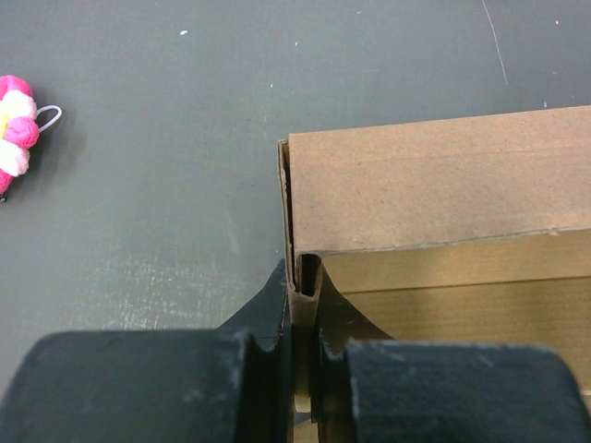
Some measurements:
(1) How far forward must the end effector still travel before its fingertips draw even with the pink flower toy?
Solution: Looks like 0.058 m.
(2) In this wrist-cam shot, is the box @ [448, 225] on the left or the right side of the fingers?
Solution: Right.
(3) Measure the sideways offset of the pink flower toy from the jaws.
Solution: Maybe 0.133 m left.
